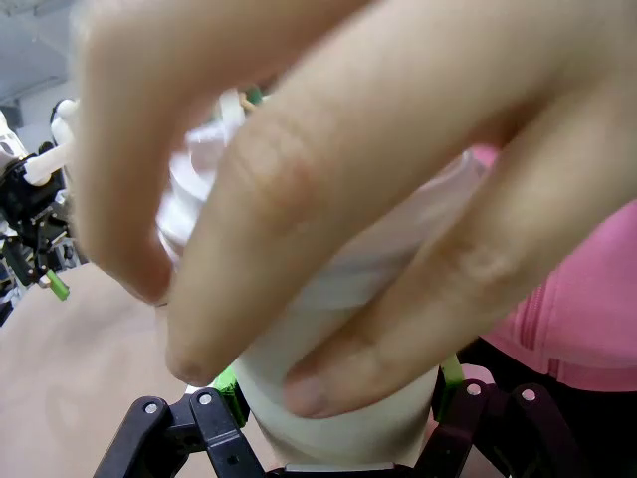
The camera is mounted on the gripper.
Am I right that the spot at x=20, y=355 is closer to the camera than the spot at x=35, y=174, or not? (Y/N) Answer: N.
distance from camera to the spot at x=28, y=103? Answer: 4508 millimeters.
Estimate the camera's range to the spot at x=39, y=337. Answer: 452 millimeters.
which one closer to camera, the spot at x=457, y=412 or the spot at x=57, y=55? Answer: The spot at x=457, y=412.
